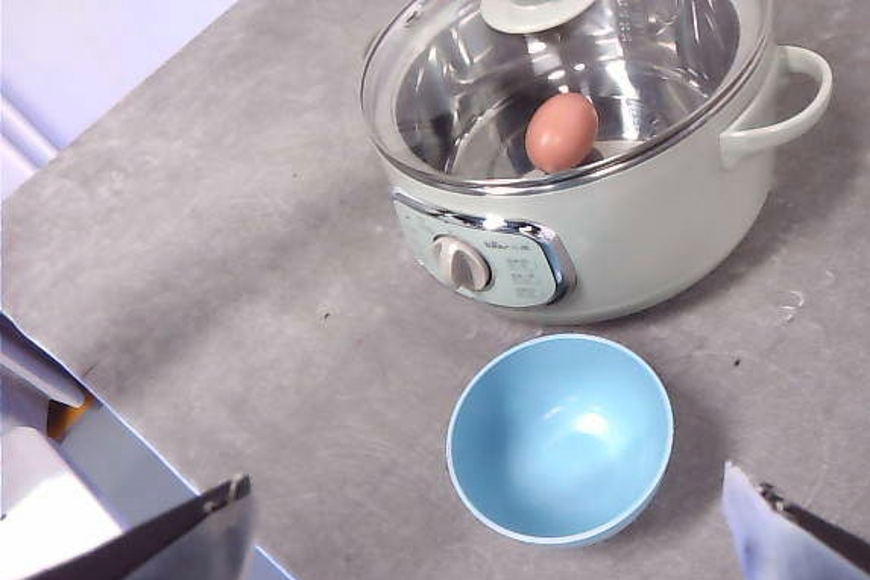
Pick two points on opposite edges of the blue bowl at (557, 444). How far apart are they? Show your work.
Real size ≈ 12.2 cm
Edges: (447, 439), (671, 439)
Apparent size = 671 - 447 = 224 px
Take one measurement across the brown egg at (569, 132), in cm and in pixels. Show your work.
Real size ≈ 4.5 cm
Edges: (526, 132), (595, 132)
Apparent size = 595 - 526 = 69 px
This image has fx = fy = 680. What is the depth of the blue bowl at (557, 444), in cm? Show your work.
Depth = focal length × real size / apparent size = 680 × 12.2 / 224 = 37.0 cm
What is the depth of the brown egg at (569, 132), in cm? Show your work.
Depth = focal length × real size / apparent size = 680 × 4.5 / 69 = 44.3 cm
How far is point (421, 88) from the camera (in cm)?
45.6
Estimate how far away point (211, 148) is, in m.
0.70
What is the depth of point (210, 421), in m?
0.50
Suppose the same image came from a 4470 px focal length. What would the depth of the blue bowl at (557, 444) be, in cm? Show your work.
Depth = focal length × real size / apparent size = 4470 × 12.2 / 224 = 243.5 cm
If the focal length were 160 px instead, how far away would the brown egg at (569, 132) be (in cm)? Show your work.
Depth = focal length × real size / apparent size = 160 × 4.5 / 69 = 10.4 cm
